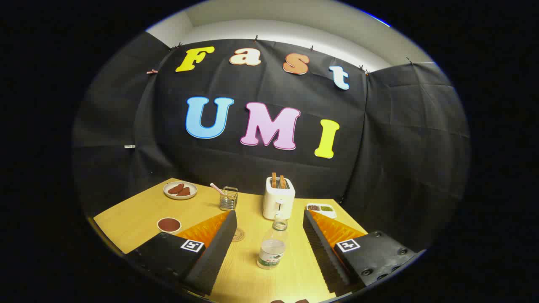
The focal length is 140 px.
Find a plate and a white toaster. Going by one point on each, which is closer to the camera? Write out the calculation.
Plate: at (173, 184), depth ~ 62.3 cm
White toaster: at (278, 203), depth ~ 50.9 cm
Comparison: 50.9 < 62.3
Closer: white toaster
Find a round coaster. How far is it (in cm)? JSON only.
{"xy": [240, 234], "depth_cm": 40.4}
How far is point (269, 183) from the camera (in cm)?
59.3
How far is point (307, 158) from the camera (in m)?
0.843
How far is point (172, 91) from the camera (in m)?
0.670
